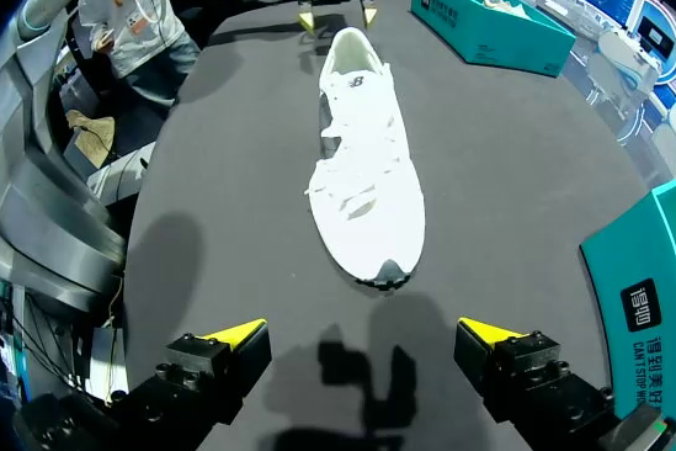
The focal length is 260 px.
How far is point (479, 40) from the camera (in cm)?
37.3
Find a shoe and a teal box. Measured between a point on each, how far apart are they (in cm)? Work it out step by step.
Shoe: at (363, 192), depth ≈ 21.5 cm
Teal box: at (495, 38), depth ≈ 36.7 cm
Offset in the image plane ≈ 44.3 cm
Depth offset = 36.7 - 21.5 = 15.2 cm
Total distance = sqrt(offset in the image plane^2 + depth offset^2) = sqrt(44.3^2 + 15.2^2) = 46.8 cm
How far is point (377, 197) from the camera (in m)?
0.212
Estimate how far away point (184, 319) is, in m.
0.227
